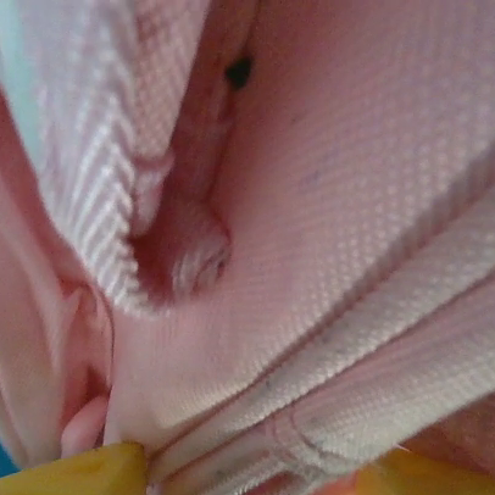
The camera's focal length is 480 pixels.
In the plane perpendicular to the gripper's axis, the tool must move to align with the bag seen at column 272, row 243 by 0.3 centimeters right and 4.9 centimeters up.
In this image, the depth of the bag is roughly 6.5 centimeters.
